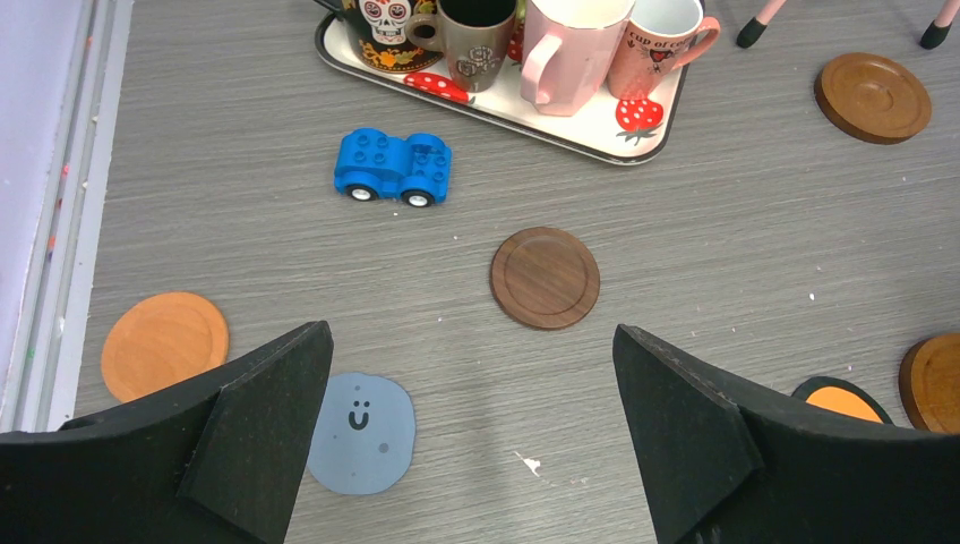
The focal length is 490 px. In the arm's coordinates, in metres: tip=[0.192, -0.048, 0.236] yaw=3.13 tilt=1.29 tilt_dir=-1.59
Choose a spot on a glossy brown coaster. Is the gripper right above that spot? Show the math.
Glossy brown coaster: pixel (545, 272)
Going straight down, the gripper lands at: (460, 424)
Offset right in the image ≈ 0.068 m
Offset up in the image ≈ 0.120 m
Image right, in the arm's axes = (cos(yaw), sin(yaw)) = (cos(3.13), sin(3.13)) = (-1.000, 0.012)
Image up, in the arm's axes = (-sin(yaw), cos(yaw)) = (-0.012, -1.000)
Move = offset right · image right + offset up · image up = 0.068 · (-1.000, 0.012) + 0.120 · (-0.012, -1.000) = (-0.069, -0.119) m
Target = tip + move = (0.192, -0.048) + (-0.069, -0.119) = (0.123, -0.167) m
Length of the move = √((-0.069)² + (-0.119)²) = 0.138 m
Lined up (within 0.02 m)? 0.138 ≥ 0.02, so no
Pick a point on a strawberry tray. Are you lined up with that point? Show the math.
Strawberry tray: pixel (608, 133)
Going straight down, the gripper lands at: (460, 424)
Offset right in the image ≈ 0.136 m
Offset up in the image ≈ 0.264 m
Image right, in the arm's axes = (cos(yaw), sin(yaw)) = (cos(3.13), sin(3.13)) = (-1.000, 0.012)
Image up, in the arm's axes = (-sin(yaw), cos(yaw)) = (-0.012, -1.000)
Move = offset right · image right + offset up · image up = 0.136 · (-1.000, 0.012) + 0.264 · (-0.012, -1.000) = (-0.139, -0.262) m
Target = tip + move = (0.192, -0.048) + (-0.139, -0.262) = (0.053, -0.310) m
Length of the move = √((-0.139)² + (-0.262)²) = 0.297 m
Lined up (within 0.02 m)? 0.297 ≥ 0.02, so no
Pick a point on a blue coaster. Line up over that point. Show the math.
Blue coaster: pixel (365, 431)
Going straight down, the gripper lands at: (460, 424)
Offset right in the image ≈ -0.068 m
Offset up in the image ≈ -0.005 m
Image right, in the arm's axes = (cos(yaw), sin(yaw)) = (cos(3.13), sin(3.13)) = (-1.000, 0.012)
Image up, in the arm's axes = (-sin(yaw), cos(yaw)) = (-0.012, -1.000)
Move = offset right · image right + offset up · image up = -0.068 · (-1.000, 0.012) + (-0.005) · (-0.012, -1.000) = (0.068, 0.004) m
Target = tip + move = (0.192, -0.048) + (0.068, 0.004) = (0.260, -0.044) m
Length of the move = √(0.068² + 0.004²) = 0.068 m
Lined up already (within 0.02 m)? 0.068 ≥ 0.02, so no
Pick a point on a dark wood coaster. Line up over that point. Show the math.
Dark wood coaster: pixel (931, 362)
Going straight down, the gripper lands at: (460, 424)
Offset right in the image ≈ 0.372 m
Offset up in the image ≈ 0.047 m
Image right, in the arm's axes = (cos(yaw), sin(yaw)) = (cos(3.13), sin(3.13)) = (-1.000, 0.012)
Image up, in the arm's axes = (-sin(yaw), cos(yaw)) = (-0.012, -1.000)
Move = offset right · image right + offset up · image up = 0.372 · (-1.000, 0.012) + 0.047 · (-0.012, -1.000) = (-0.373, -0.043) m
Target = tip + move = (0.192, -0.048) + (-0.373, -0.043) = (-0.181, -0.091) m
Length of the move = √((-0.373)² + (-0.043)²) = 0.375 m
Lined up already (within 0.02 m)? 0.375 ≥ 0.02, so no
